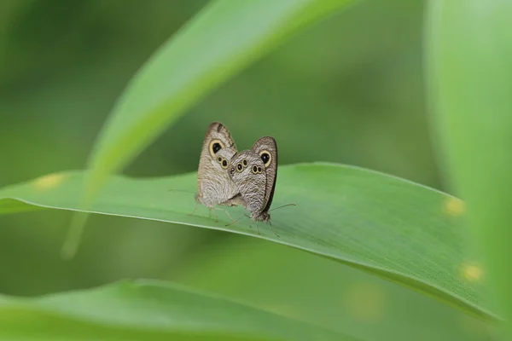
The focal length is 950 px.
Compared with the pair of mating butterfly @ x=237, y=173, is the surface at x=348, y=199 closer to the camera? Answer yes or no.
yes
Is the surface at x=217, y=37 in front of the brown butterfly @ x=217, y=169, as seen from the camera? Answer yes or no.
yes
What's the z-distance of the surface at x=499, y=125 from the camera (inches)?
The distance from the camera to the surface at x=499, y=125 is 5.2 in.
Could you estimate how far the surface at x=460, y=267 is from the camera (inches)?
The surface at x=460, y=267 lies at roughly 7.1 in from the camera.
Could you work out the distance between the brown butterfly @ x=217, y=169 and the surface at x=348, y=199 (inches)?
The segment joining the brown butterfly @ x=217, y=169 and the surface at x=348, y=199 has a length of 2.7 in.
